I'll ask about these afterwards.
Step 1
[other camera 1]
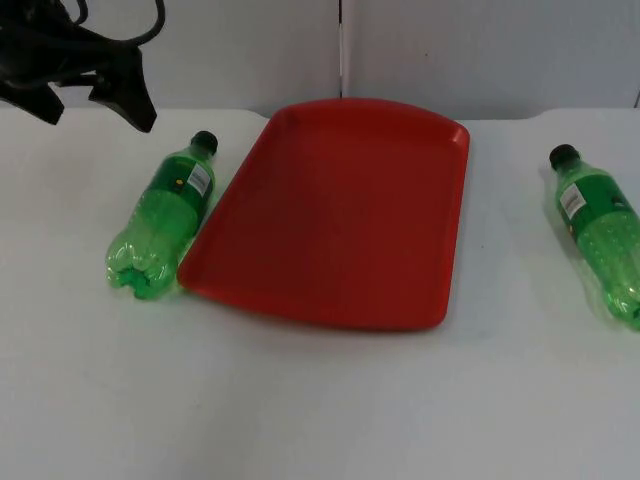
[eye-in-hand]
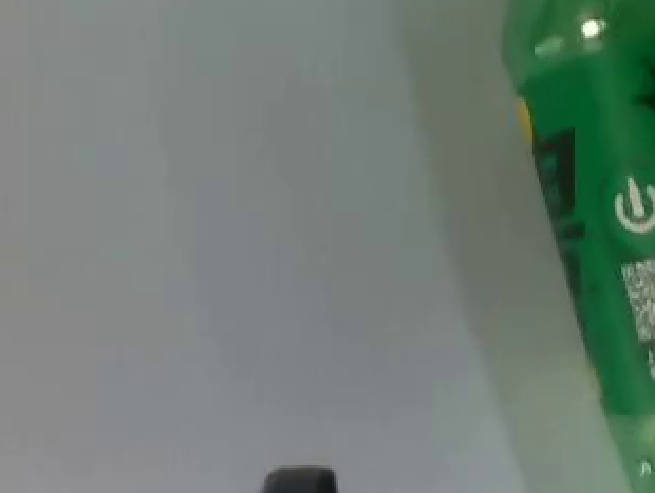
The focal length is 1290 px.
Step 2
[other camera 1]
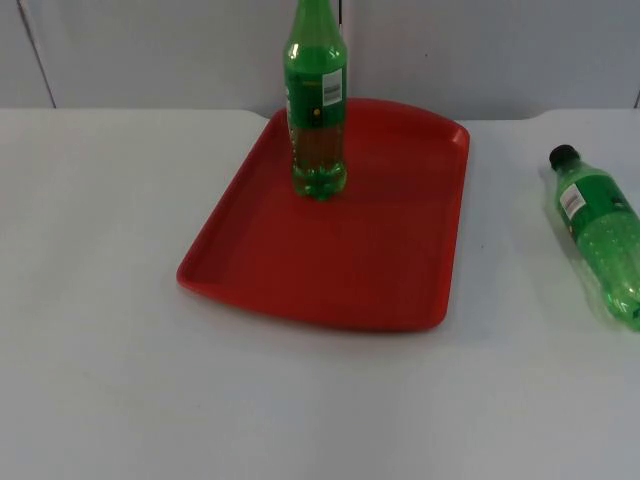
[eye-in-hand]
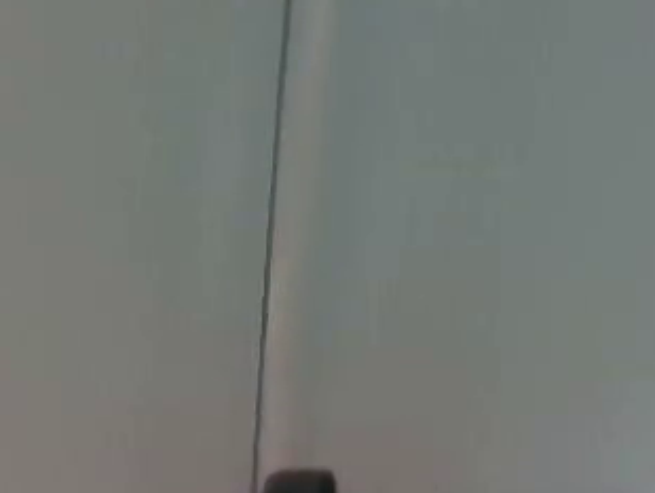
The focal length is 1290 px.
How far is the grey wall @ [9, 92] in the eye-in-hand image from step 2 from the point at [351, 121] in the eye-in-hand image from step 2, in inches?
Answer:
5.8
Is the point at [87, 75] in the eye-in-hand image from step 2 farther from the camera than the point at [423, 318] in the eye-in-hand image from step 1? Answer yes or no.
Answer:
yes
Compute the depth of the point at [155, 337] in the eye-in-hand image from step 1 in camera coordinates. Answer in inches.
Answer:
9.9
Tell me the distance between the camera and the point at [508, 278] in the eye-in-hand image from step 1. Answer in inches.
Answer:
10.1
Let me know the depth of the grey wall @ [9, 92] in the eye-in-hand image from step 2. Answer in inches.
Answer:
19.0
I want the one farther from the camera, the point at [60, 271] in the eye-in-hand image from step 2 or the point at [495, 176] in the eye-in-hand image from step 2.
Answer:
point at [495, 176] in the eye-in-hand image from step 2
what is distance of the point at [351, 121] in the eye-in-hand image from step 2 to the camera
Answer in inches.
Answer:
21.8
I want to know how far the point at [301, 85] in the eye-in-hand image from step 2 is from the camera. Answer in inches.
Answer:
21.0
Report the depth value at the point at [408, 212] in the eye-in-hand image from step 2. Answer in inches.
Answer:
23.5
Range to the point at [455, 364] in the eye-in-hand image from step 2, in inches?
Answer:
26.2
